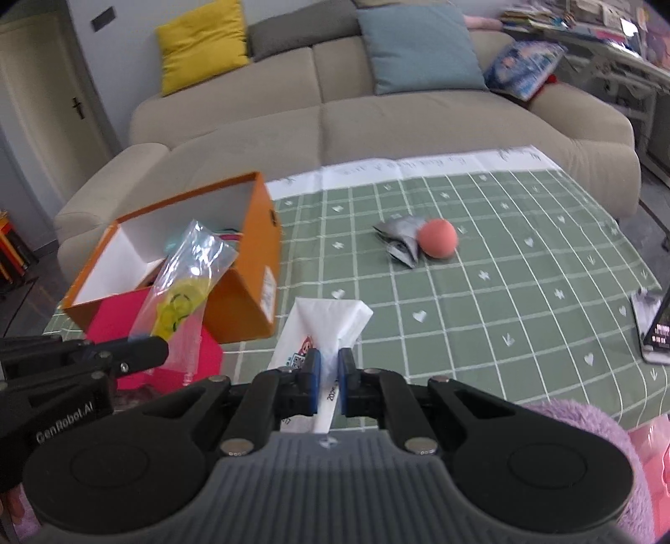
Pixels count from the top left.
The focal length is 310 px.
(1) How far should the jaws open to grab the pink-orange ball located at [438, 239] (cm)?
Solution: 5.0 cm
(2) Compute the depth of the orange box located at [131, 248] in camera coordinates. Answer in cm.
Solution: 48.2 cm
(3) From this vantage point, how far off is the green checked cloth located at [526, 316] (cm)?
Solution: 30.0 cm
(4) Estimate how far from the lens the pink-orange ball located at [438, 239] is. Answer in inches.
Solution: 14.5 in
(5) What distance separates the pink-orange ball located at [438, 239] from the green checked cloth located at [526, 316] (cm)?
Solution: 14.3 cm
